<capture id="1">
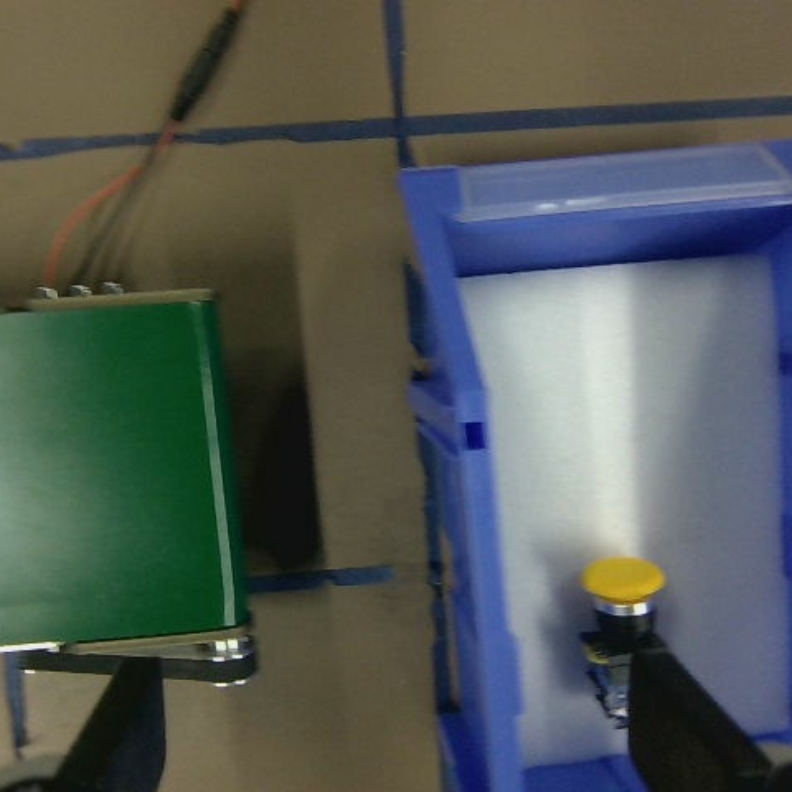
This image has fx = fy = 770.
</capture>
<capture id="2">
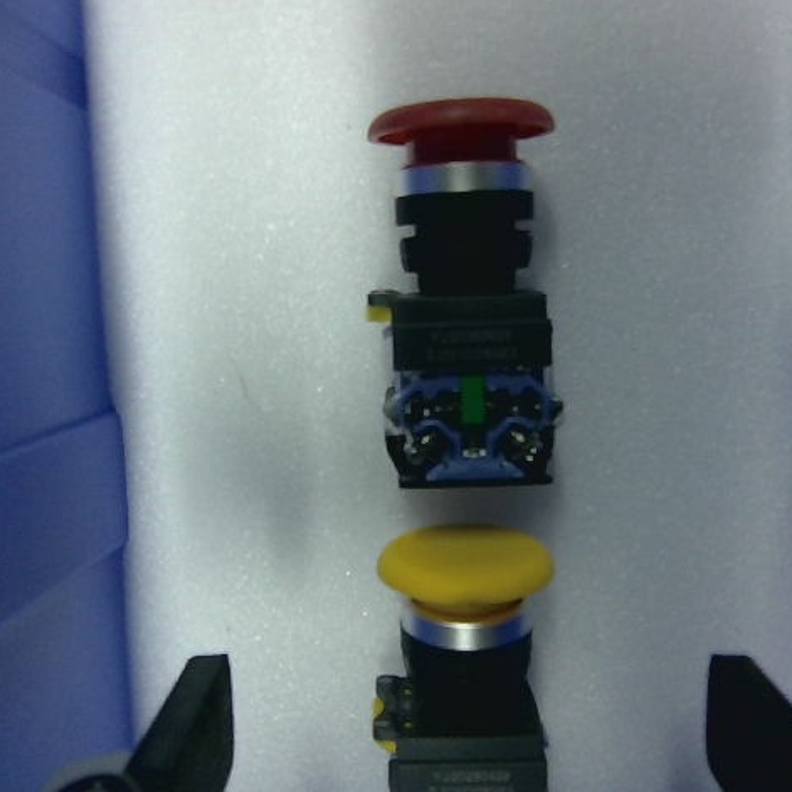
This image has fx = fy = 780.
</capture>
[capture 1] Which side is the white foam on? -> Right.
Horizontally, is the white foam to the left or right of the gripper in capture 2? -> Left.
